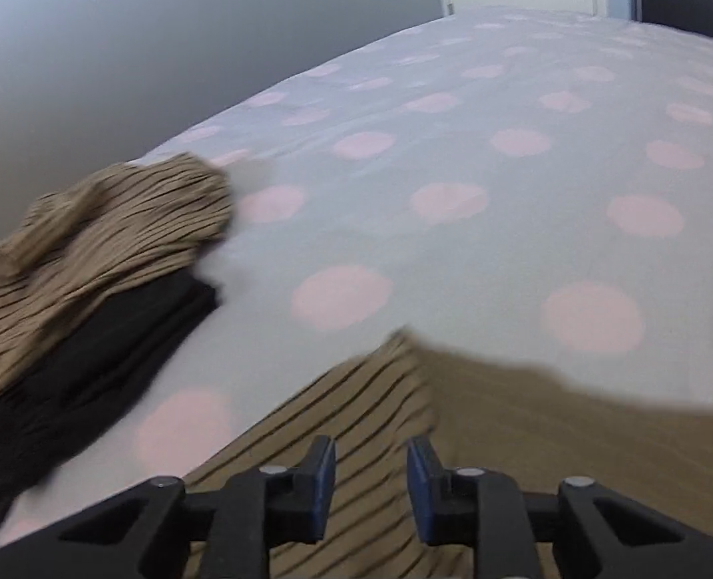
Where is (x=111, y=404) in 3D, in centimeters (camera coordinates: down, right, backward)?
(6.5, -14.5, -26.3)

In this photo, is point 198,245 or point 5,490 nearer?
point 5,490

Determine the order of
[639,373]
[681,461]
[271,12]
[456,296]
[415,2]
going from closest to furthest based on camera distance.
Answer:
[681,461] < [639,373] < [456,296] < [271,12] < [415,2]

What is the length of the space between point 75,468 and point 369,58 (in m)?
0.707

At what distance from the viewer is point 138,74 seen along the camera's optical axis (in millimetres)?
1276

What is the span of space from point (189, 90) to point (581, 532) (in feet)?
5.272

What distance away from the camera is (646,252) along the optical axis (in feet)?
0.929

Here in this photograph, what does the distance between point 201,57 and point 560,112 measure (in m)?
1.294

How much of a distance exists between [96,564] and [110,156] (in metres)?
1.490

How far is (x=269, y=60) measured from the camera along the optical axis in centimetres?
158.9

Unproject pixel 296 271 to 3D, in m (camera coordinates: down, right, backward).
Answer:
(-0.012, -0.040, -0.331)

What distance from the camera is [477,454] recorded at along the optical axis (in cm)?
20.1

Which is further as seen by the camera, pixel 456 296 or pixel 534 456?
pixel 456 296

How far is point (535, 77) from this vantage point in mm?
559

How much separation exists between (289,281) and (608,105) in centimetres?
39.9

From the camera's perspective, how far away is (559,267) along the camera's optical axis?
28.7 centimetres

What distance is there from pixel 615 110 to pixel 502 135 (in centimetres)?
14.7

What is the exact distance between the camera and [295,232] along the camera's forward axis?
0.367 metres

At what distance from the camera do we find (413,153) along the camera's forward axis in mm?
438

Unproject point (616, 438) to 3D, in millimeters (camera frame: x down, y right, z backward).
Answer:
(64, 115, -192)

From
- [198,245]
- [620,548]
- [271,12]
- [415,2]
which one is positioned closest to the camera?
[620,548]

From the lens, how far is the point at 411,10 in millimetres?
1991

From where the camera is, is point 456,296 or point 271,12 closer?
point 456,296
